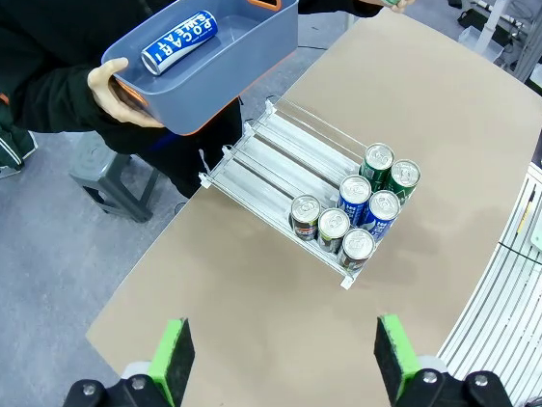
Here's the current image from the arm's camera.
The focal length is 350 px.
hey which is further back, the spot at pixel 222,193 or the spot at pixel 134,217 the spot at pixel 134,217
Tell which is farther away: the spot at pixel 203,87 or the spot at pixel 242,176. the spot at pixel 242,176
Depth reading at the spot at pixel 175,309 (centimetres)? 65.7 centimeters
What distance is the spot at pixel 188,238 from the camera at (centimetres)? 70.6 centimeters
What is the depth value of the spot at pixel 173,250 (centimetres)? 70.1 centimeters
